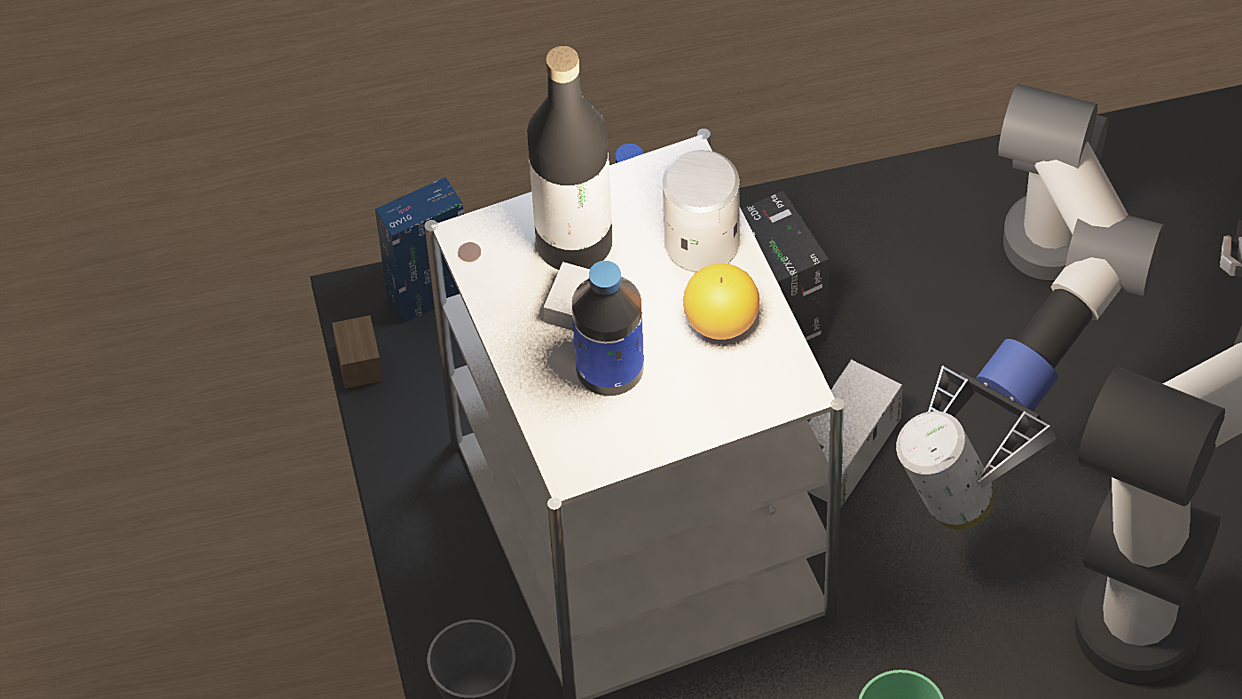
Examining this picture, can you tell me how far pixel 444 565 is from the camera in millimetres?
4285

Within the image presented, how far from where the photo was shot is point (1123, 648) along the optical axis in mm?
4171

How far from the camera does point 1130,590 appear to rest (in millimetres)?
4085

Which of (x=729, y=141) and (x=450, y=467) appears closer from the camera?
(x=450, y=467)

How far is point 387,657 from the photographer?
17.387 feet

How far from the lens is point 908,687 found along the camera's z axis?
13.504ft

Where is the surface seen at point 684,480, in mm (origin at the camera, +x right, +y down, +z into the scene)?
(63, 129, 4006)

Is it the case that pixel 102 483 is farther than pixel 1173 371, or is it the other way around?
pixel 102 483

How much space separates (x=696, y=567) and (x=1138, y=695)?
0.48 m

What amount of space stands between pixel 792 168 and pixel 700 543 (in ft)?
5.39

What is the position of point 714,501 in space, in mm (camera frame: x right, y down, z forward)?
(92, 150, 3992)

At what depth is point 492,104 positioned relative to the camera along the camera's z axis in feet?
18.93

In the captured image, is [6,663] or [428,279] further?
[6,663]

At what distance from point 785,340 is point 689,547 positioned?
0.30 metres

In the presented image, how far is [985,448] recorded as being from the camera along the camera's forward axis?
171.03 inches

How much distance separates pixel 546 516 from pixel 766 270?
0.33 meters

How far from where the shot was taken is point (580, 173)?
3.84m
